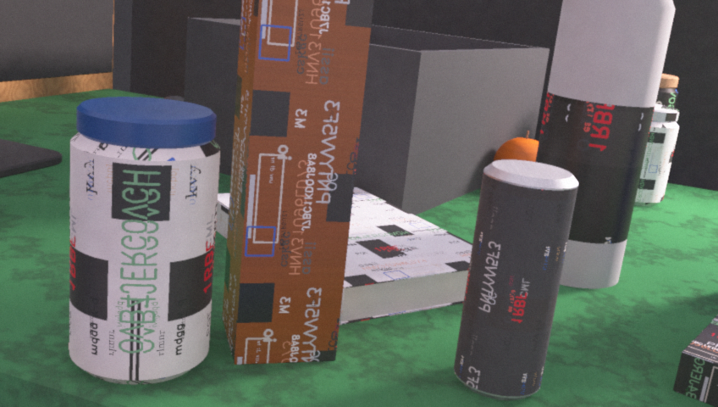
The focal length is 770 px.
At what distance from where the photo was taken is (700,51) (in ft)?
3.754

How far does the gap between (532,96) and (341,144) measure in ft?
2.211

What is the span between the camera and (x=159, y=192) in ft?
1.282

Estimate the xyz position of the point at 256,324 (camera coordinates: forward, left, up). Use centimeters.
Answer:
(45.2, 6.1, -7.1)

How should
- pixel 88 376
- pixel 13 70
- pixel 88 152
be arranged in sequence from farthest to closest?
pixel 13 70 → pixel 88 376 → pixel 88 152

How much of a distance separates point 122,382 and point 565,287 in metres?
0.379

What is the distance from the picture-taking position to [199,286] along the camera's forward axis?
1.393 ft

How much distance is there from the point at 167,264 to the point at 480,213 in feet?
0.575

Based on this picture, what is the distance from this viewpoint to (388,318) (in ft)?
1.789

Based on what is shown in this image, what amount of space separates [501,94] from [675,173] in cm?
40.9

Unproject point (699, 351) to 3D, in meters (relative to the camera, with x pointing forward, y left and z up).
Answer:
(0.478, -0.212, -0.092)

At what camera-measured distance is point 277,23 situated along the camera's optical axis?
40.6cm

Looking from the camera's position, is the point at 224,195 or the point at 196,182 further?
the point at 224,195

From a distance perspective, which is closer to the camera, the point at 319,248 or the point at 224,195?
the point at 319,248

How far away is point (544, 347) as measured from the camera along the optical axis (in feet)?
1.463

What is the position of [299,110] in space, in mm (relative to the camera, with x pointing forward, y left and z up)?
(422, 33, 51)

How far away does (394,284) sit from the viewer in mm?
546

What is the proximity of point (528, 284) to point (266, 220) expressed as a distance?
0.151m

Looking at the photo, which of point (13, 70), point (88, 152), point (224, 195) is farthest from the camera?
point (13, 70)

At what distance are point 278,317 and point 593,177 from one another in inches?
11.99

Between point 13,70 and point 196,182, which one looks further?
point 13,70

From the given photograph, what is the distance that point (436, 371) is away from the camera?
1.559 feet

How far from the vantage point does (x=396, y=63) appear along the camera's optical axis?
750 millimetres
